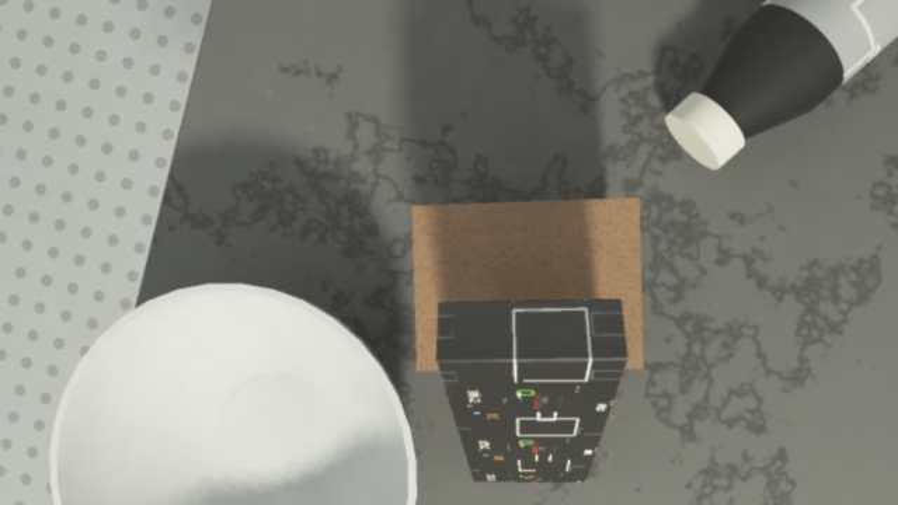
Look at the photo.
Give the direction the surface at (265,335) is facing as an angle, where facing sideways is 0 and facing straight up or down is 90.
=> 51°.
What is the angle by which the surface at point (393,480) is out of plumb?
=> 32°.
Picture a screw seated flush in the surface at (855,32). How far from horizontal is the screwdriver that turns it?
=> 67°.
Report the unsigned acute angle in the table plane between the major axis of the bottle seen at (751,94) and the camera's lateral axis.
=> 42°.
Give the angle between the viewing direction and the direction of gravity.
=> 6°.
